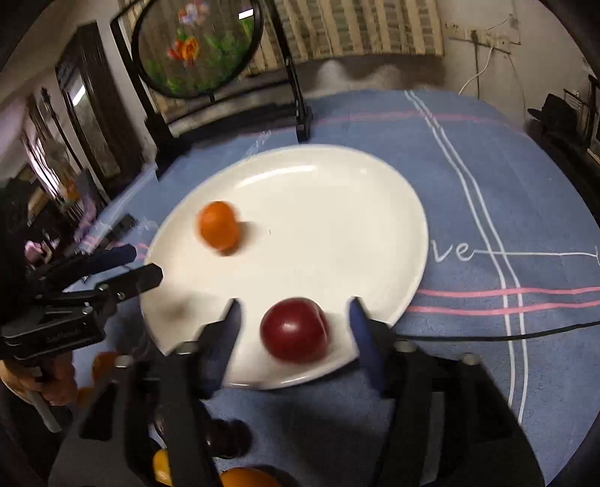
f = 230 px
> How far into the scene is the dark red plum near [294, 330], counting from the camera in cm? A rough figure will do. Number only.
10
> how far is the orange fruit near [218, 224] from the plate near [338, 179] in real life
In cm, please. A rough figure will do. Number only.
13
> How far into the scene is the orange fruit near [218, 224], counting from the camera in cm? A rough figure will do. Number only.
19
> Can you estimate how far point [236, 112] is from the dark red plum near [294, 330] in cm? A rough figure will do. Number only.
46
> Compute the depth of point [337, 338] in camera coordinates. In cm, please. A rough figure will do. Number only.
13
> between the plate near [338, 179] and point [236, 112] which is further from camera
point [236, 112]
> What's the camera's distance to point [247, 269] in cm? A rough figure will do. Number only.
20
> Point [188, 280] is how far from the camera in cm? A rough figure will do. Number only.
20
